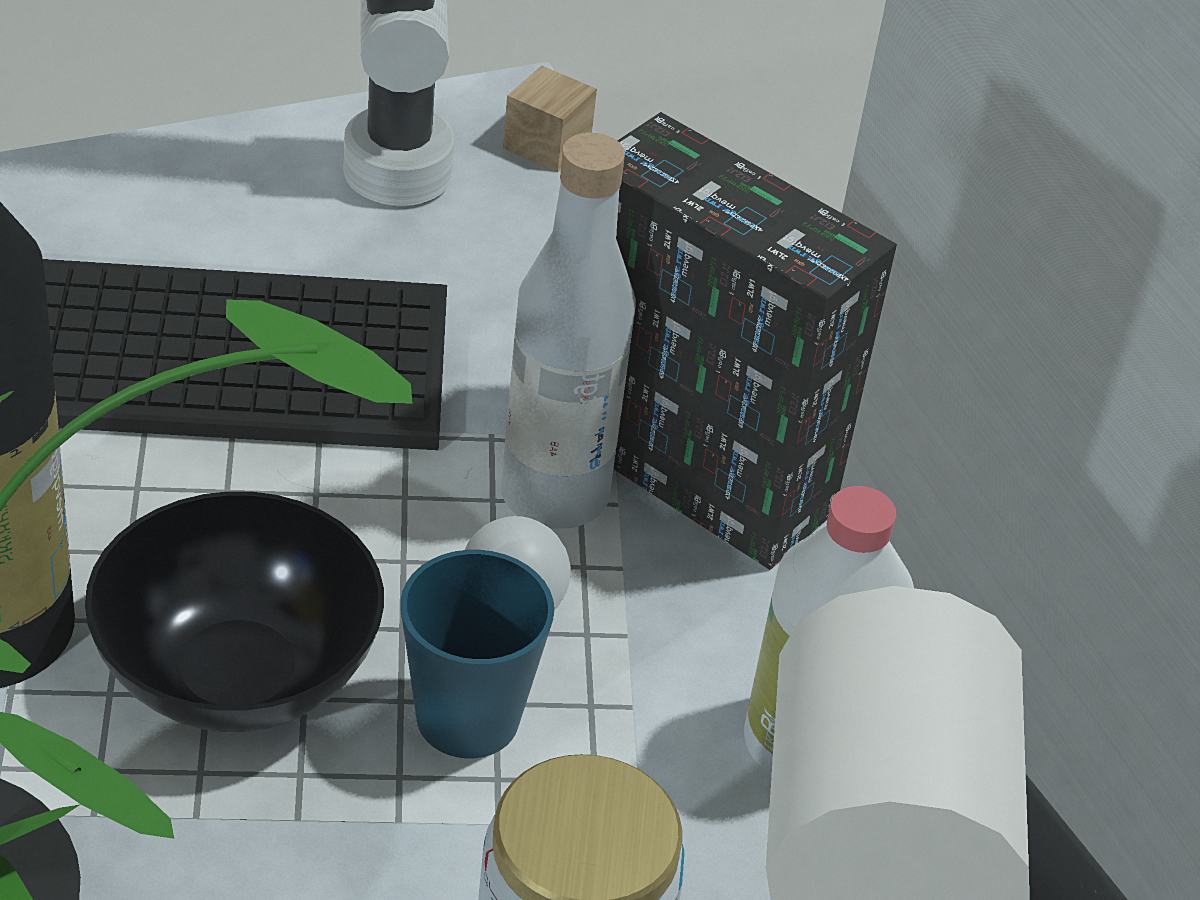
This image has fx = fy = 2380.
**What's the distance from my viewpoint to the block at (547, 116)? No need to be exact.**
1.5 m

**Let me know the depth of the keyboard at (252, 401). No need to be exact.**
1.3 m

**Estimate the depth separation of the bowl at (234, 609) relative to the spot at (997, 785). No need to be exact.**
0.4 m

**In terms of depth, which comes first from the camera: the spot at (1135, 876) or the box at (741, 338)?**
The box at (741, 338)

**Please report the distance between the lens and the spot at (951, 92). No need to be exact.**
1.6 m

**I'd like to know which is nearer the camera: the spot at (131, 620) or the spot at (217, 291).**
The spot at (131, 620)

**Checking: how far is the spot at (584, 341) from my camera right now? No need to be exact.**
1.2 m

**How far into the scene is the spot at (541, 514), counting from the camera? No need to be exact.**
1.3 m

